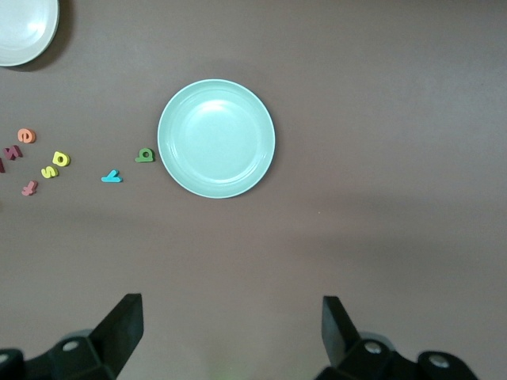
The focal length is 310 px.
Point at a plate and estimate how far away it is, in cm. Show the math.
Pixel: (215, 127)
Edges: (216, 79), (216, 197)
Apparent size = 197 - 79 = 118 px
Actual size ≈ 19.9 cm
Depth = focal length · actual size / apparent size = 310 · 19.9 / 118 = 52.3 cm
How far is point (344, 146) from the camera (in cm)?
53.7
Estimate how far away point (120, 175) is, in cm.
56.2
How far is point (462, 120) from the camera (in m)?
0.520
